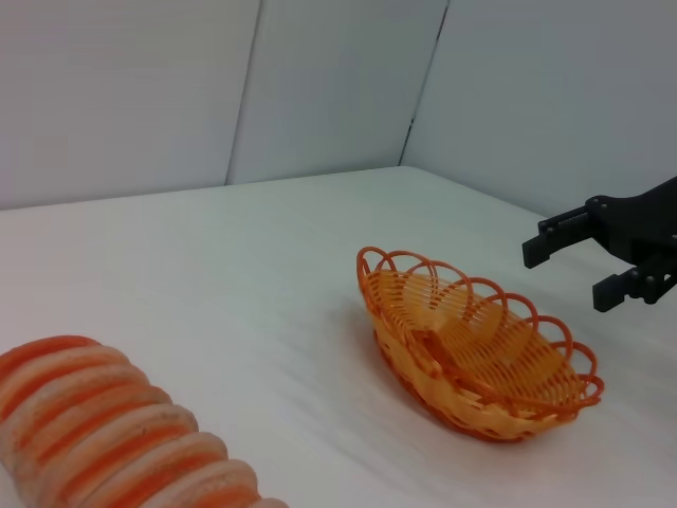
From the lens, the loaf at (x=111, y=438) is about 21cm away.
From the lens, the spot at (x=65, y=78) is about 43cm away.
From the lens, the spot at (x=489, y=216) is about 75cm away.
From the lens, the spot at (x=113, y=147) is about 48cm away.
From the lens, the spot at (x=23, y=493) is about 21cm away.
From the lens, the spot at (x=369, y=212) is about 64cm away.
